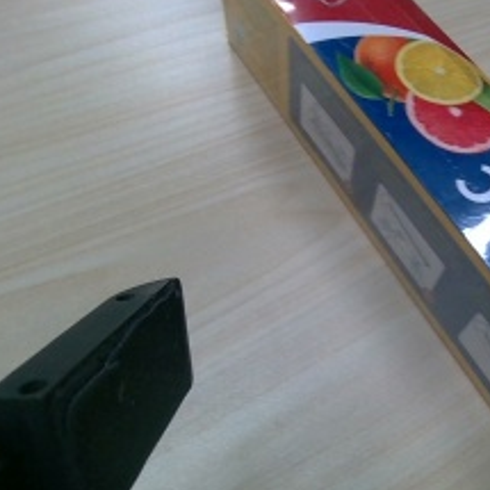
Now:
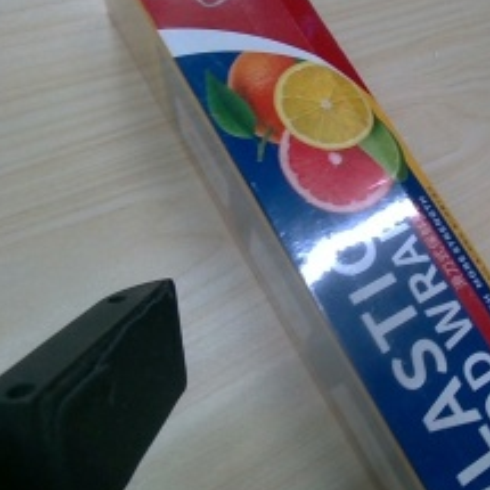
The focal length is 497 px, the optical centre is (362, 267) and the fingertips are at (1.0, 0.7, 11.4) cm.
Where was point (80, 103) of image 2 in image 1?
[211, 111]
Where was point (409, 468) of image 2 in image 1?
out of view
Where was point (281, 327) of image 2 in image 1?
[400, 289]
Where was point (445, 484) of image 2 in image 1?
out of view
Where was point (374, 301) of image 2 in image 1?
out of view
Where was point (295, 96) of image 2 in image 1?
[413, 66]
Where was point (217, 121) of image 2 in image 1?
[350, 88]
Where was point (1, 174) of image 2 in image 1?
[150, 168]
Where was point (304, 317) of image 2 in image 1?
[435, 256]
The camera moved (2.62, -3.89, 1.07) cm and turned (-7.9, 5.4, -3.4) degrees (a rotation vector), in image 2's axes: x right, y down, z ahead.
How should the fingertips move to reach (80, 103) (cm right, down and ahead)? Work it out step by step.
In image 1: (211, 111)
Lens distortion: small
Without the rotation = (211, 111) rotated by (7.9, -5.4, 3.4) degrees = (160, 14)
Disparity in y = 14 - 103 = -89 px
Pixels from centre = 14 - 267 = -253 px
Depth = (focal length × move down - pixels from centre × move ahead) / disparity = (497 × (-3.89) - (-253) × 1.07) / (-89) = (-1933.33 - (-270.71)) / (-89) = -1662.62 / (-89) = 18.7 cm
Right of the camera = (x - centre x) × depth / focal length = (80 - 362) × 18.7 / 497 = -10.6 cm
Down from the camera = (y - centre y) × depth / focal length = (103 - 267) × 18.7 / 497 = -6.2 cm
From the fingertips = (right, down, depth) - fingertips = (-10.6, -6.2, 18.7) - (1.0, 0.7, 11.4) = (-11.6, -6.9, 7.3) cm
If I closed now, would that point be between the fingertips? no
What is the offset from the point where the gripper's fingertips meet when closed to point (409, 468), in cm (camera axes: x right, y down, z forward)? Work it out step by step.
In image 1: out of view, so can't triangulate
Depth ≈ 12.2 cm
Right of the camera = (x - centre x) × depth / focal length = (409 - 362) × 12.2 / 497 = 1.2 cm
Down from the camera = (y - centre y) × depth / focal length = (468 - 267) × 12.2 / 497 = 4.9 cm
From the fingertips = (right, down, depth) - fingertips = (1.2, 4.9, 12.2) - (1.0, 0.7, 11.4) = (0.2, 4.2, 0.8) cm
If I closed now, would that point be between the fingertips? no
